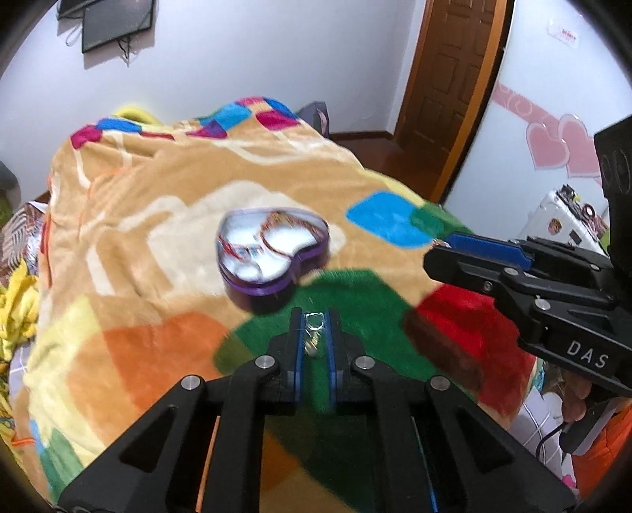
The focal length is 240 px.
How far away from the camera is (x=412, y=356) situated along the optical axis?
0.160m

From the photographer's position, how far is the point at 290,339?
0.313 ft

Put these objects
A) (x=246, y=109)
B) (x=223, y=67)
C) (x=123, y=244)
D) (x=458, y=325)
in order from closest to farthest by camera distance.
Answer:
1. (x=458, y=325)
2. (x=123, y=244)
3. (x=246, y=109)
4. (x=223, y=67)

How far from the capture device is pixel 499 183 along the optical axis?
0.841 meters

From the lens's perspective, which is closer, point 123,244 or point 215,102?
point 123,244

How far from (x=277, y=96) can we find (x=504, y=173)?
1358 millimetres

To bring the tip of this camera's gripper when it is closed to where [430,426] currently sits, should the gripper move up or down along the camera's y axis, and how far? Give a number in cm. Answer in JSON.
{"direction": "down", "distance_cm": 1.7}

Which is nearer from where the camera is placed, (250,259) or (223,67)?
(250,259)

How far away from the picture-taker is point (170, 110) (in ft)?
3.253

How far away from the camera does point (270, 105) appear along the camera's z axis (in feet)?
2.116

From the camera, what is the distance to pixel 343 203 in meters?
0.286

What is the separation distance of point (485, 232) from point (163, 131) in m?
1.378

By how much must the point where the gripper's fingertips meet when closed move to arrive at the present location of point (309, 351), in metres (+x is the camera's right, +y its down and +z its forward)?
(-0.005, 0.032, 0.028)

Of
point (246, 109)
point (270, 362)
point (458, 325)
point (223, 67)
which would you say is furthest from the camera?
point (223, 67)

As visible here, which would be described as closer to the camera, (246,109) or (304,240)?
(304,240)

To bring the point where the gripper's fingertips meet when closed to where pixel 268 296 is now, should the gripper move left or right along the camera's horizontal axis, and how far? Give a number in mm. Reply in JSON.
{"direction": "left", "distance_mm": 34}

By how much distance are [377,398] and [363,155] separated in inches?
75.28

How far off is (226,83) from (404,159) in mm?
1486

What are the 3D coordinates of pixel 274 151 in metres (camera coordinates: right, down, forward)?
(-0.067, -0.166, 0.363)

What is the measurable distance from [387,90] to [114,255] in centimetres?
219.4

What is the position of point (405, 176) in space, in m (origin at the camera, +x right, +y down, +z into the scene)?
(0.653, -0.577, 1.639)

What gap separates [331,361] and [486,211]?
1.222m

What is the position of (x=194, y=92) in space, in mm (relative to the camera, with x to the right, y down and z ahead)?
(-676, -901, 996)

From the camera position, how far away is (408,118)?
5.758 ft

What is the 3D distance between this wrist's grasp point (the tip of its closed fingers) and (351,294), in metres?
0.069

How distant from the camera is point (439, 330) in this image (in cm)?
17.5

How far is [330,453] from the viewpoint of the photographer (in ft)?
0.354
